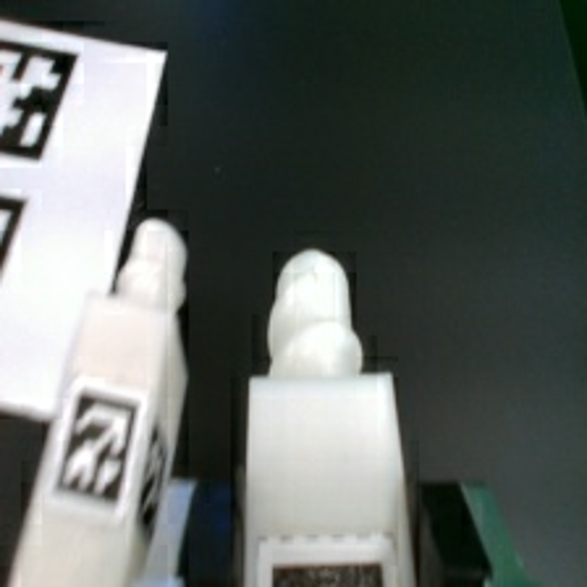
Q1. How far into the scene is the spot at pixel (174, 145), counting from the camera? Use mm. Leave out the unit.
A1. 211

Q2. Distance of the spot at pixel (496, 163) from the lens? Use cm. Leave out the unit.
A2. 22.6

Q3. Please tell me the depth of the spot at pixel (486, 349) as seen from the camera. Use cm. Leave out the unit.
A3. 18.9

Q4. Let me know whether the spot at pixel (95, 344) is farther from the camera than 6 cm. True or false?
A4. true

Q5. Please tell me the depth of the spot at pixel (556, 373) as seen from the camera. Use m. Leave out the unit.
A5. 0.189

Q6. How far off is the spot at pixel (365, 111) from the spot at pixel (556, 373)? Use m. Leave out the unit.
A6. 0.119

